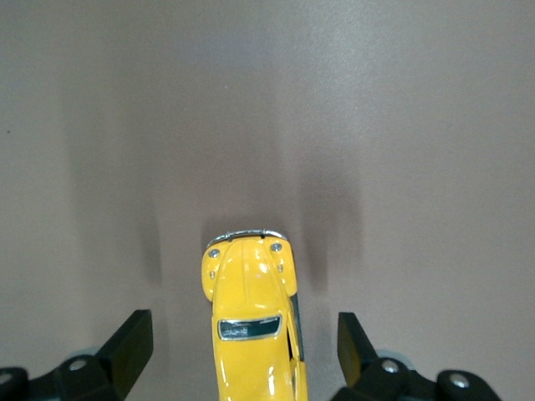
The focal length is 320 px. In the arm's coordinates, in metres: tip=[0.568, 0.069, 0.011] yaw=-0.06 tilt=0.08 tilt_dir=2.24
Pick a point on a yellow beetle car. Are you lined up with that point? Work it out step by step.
Yellow beetle car: at (249, 280)
Going straight down, the gripper lands at: (248, 319)
Offset right in the image: about 0.003 m
Offset up in the image: about 0.025 m
Image right, in the arm's axes = (cos(yaw), sin(yaw)) = (cos(-0.06), sin(-0.06)) = (0.998, -0.060)
Image up, in the arm's axes = (-sin(yaw), cos(yaw)) = (0.060, 0.998)
Move = offset right * image right + offset up * image up = 0.003 * (0.998, -0.060) + 0.025 * (0.060, 0.998) = (0.004, 0.025) m
Target = tip + move = (0.568, 0.069) + (0.004, 0.025) = (0.572, 0.094) m
Length of the move = sqrt(0.004^2 + 0.025^2) = 0.025 m
Lined up (within 0.02 m)? 0.025 >= 0.02, so no
